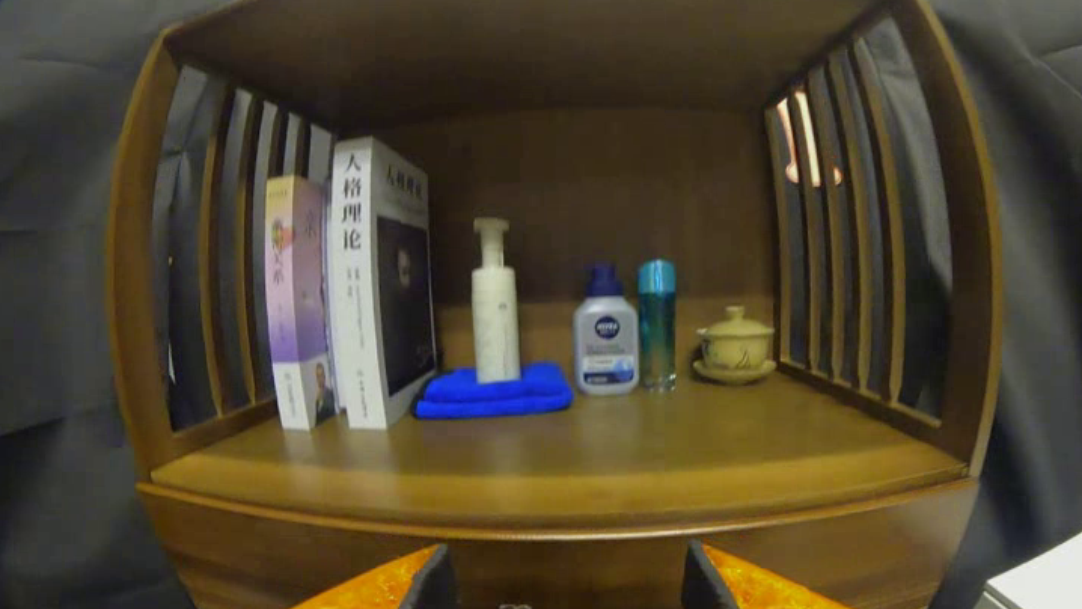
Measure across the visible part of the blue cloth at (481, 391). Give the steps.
True size ≈ 12.2 cm
Opposite edges: (423, 396), (567, 385)
Size in the image = sqrt((567 - 423)^2 + (396 - 385)^2) = 144 px
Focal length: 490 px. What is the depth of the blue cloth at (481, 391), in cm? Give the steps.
Depth = focal length * true size / size in the image = 490 * 12.2 / 144 = 41.5 cm
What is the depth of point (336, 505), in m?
0.230
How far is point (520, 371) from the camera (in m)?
0.470
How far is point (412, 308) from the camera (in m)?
0.443
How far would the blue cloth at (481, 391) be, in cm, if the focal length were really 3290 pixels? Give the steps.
Depth = focal length * true size / size in the image = 3290 * 12.2 / 144 = 278.7 cm
